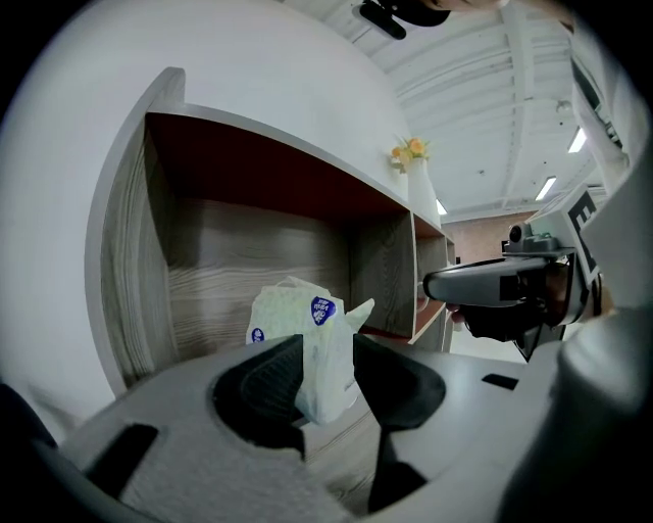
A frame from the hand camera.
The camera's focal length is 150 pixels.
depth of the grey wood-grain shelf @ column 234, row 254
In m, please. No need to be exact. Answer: approx. 0.18 metres
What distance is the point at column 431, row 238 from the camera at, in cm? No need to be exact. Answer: approx. 44 centimetres
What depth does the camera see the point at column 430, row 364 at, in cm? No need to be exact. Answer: approx. 5 centimetres
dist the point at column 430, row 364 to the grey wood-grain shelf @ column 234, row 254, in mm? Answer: approx. 214 millimetres
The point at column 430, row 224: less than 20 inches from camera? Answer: yes
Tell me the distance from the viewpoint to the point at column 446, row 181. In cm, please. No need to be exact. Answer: approx. 253 centimetres
